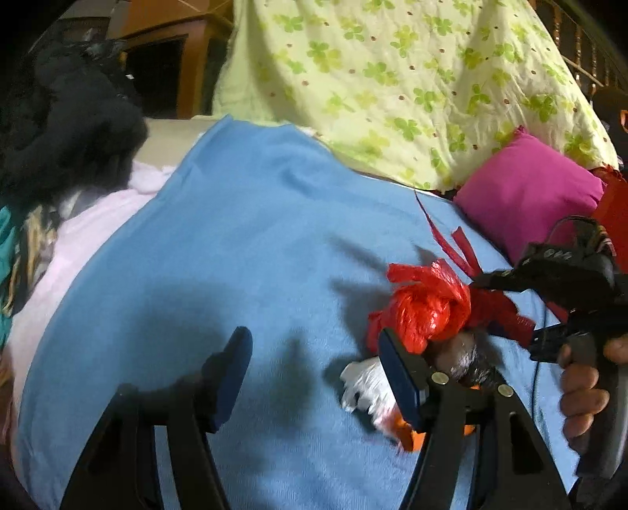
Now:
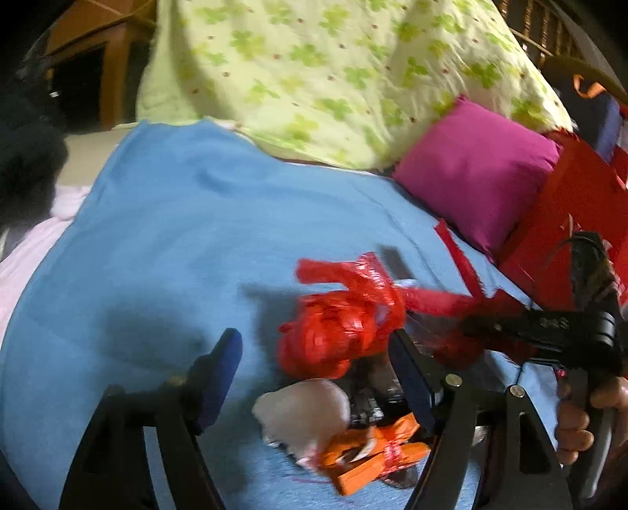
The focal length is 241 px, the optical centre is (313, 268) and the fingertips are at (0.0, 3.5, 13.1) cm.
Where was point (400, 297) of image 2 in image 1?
[467, 294]
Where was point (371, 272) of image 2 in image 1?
[443, 274]
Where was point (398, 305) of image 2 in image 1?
[465, 300]
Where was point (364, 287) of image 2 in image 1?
[438, 285]
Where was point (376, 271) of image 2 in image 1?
[446, 273]
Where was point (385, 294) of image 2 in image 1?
[455, 292]
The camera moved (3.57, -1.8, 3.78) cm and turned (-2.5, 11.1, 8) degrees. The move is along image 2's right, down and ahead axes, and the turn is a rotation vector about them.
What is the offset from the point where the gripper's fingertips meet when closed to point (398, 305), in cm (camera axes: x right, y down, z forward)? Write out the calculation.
Same point in image 1: (465, 300)
Lens distortion: significant, but it mostly cancels in the depth
Without the rotation = (465, 300) rotated by (2.5, -11.1, -8) degrees = (408, 271)
Disparity in y = 271 − 305 = -34 px
Pixels from centre = 271 − 268 = 3 px
Depth = (focal length × move down − pixels from centre × move ahead) / disparity = (241 × (-1.8) − 3 × 3.78) / (-34) = (-433.8 − 11.34) / (-34) = -445.14 / (-34) = 13.1 cm
Right of the camera ≈ 4.9 cm
Down from the camera ≈ 2.1 cm
From the fingertips = (right, down, depth) − fingertips = (4.9, 2.1, 13.1) − (0.0, 3.5, 13.1) = (4.9, -1.4, 0.0) cm
Between the fingers? maybe
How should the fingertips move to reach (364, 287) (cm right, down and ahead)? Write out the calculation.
Same point in image 1: (438, 285)
Lens distortion: significant, but it mostly cancels in the depth
Without the rotation = (438, 285) rotated by (2.5, -11.1, -8) degrees = (384, 260)
Disparity in y = 260 − 287 = -27 px
Pixels from centre = 260 − 268 = -8 px
Depth = (focal length × move down − pixels from centre × move ahead) / disparity = (241 × (-1.8) − (-8) × 3.78) / (-27) = (-433.8 − (-30.24)) / (-27) = -403.56 / (-27) = 14.9 cm
Right of the camera = (x − centre x) × depth / focal length = (364 − 313) × 14.9 / 241 = 3.2 cm
Down from the camera = (y − centre y) × depth / focal length = (287 − 268) × 14.9 / 241 = 1.2 cm
From the fingertips = (right, down, depth) − fingertips = (3.2, 1.2, 14.9) − (0.0, 3.5, 13.1) = (3.2, -2.3, 1.8) cm
Between the fingers? no
